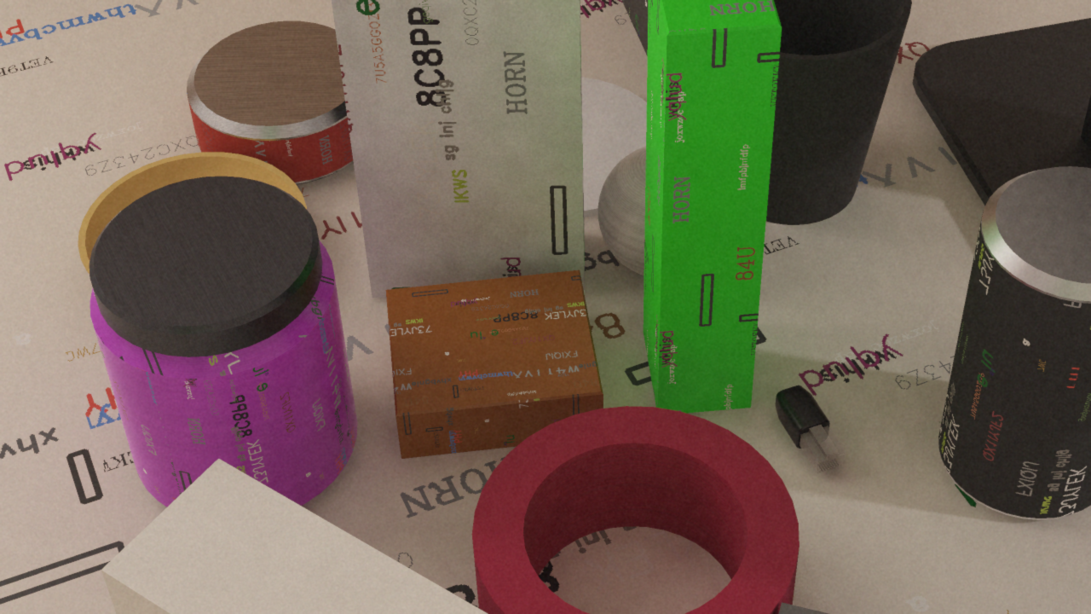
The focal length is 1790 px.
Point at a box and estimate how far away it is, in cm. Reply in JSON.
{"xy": [489, 361], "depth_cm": 69.2}
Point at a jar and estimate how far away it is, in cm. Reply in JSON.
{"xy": [224, 338], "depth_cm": 60.2}
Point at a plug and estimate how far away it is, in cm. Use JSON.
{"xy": [809, 428], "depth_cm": 68.3}
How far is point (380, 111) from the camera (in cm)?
68.3
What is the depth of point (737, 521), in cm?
62.2
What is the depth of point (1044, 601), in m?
0.639
